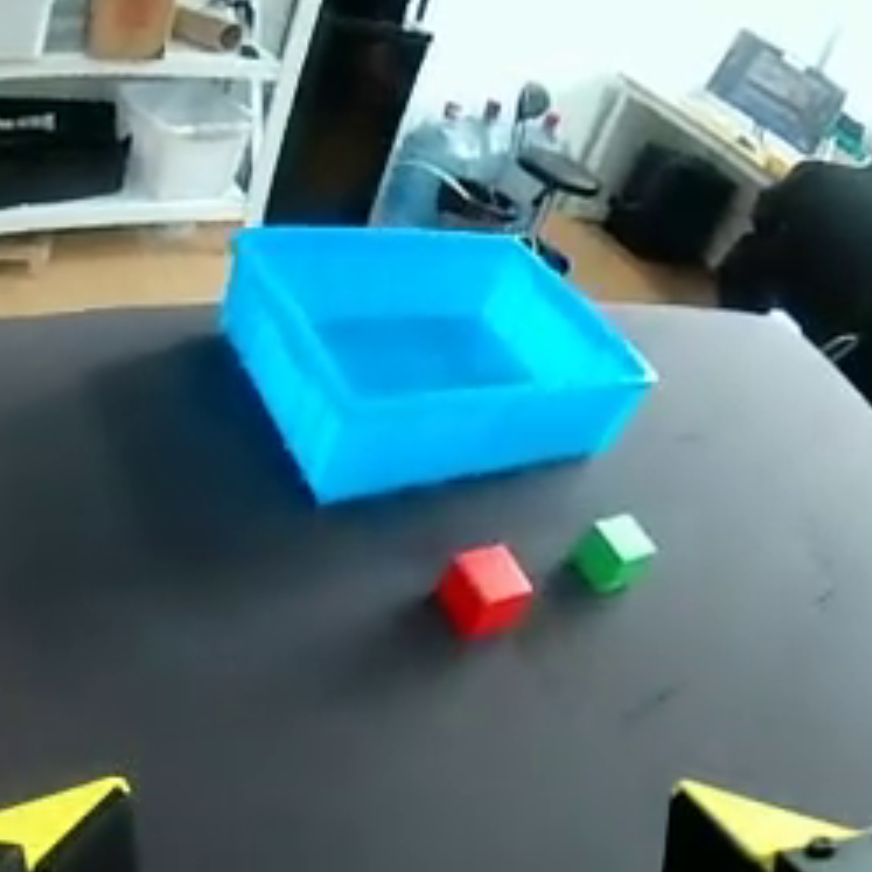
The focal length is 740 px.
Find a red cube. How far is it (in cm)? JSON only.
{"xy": [485, 593], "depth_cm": 33.5}
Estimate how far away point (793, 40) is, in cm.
243.4
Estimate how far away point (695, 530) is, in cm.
46.5
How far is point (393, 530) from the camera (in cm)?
38.3
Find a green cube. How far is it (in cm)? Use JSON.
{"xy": [618, 551], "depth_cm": 38.3}
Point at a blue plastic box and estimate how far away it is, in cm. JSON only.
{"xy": [407, 351], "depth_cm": 48.7}
